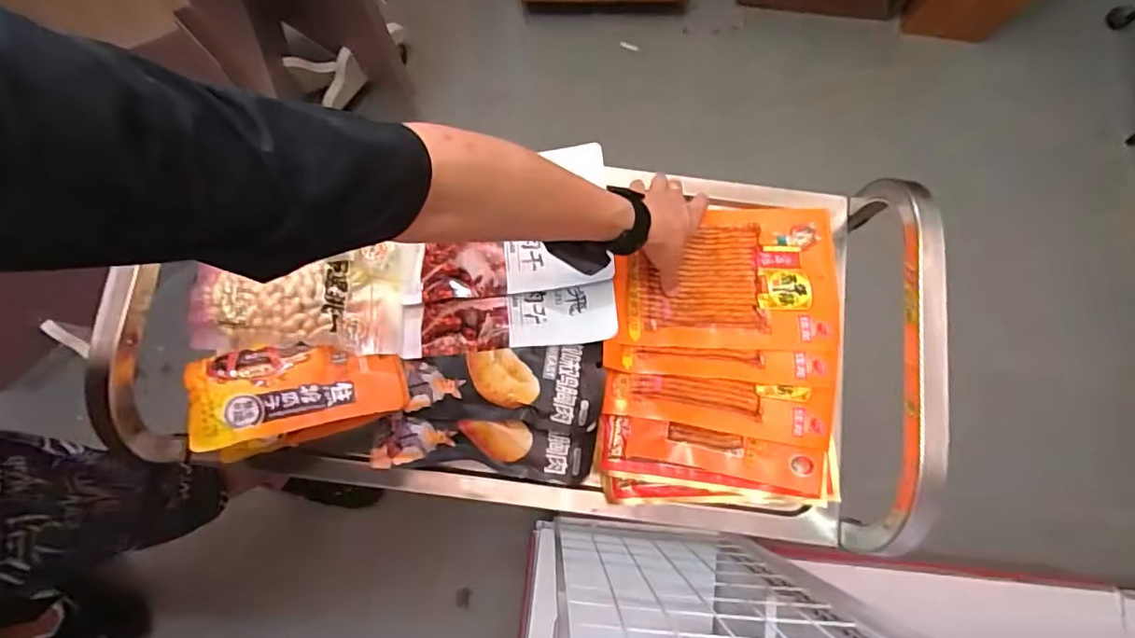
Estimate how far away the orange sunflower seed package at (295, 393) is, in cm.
56.7
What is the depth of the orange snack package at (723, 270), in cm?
63.9
